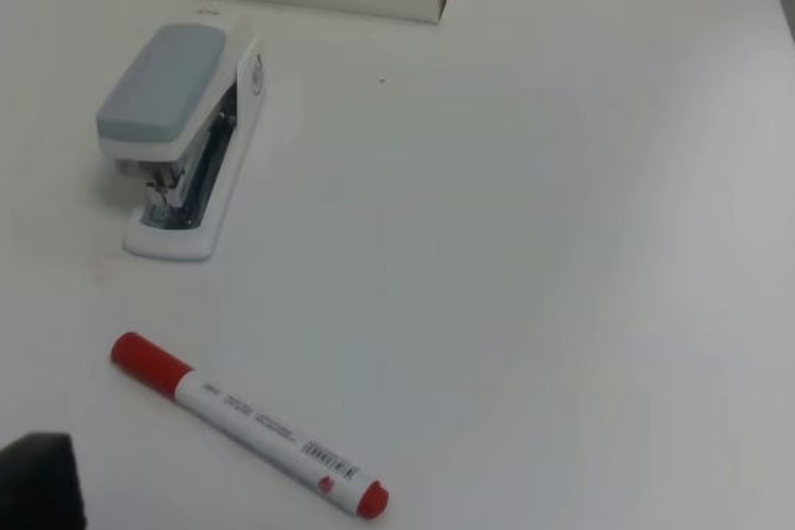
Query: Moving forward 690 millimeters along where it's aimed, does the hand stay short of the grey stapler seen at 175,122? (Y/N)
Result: N
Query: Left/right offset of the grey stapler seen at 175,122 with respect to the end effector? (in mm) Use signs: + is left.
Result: +110
